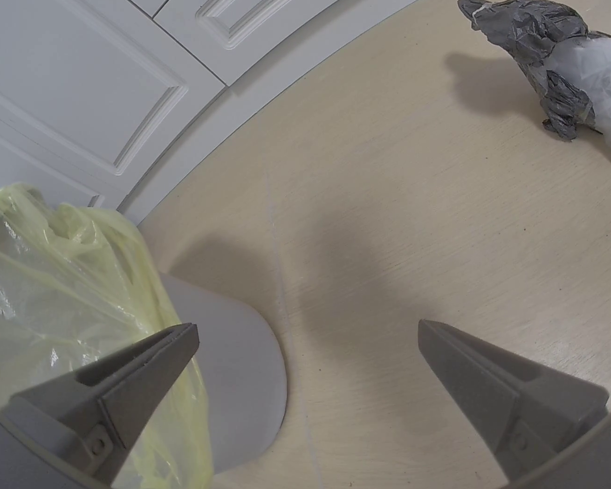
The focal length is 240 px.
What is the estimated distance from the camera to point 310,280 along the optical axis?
24.0 centimetres

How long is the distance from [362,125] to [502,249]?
0.202m

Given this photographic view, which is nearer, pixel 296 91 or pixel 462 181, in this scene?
pixel 462 181

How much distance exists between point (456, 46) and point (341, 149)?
0.686ft

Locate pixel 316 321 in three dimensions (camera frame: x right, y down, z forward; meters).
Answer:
(0.010, 0.071, 0.222)

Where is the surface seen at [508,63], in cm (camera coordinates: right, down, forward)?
(22.3, -18.3, 16.5)

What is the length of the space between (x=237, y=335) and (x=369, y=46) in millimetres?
447

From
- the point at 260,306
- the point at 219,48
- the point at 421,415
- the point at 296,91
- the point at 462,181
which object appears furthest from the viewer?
the point at 296,91

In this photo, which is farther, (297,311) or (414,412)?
(297,311)

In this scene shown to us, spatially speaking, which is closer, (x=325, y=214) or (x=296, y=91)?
(x=325, y=214)

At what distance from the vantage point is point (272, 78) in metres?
0.386

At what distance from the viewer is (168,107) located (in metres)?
0.378

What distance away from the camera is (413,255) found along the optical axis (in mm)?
187

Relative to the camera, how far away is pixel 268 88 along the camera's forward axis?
40.3cm

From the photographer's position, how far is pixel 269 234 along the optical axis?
298 millimetres

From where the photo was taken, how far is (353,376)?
185mm

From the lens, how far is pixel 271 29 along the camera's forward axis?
29.9 centimetres

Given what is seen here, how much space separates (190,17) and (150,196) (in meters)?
0.459

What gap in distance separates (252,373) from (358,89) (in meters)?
0.357

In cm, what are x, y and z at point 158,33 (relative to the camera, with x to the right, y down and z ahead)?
(-24.1, -32.8, 25.7)

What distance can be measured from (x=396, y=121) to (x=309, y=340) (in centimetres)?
24.3

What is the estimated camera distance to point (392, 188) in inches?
8.50

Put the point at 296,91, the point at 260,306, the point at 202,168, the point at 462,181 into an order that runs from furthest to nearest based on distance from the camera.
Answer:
the point at 202,168
the point at 296,91
the point at 260,306
the point at 462,181
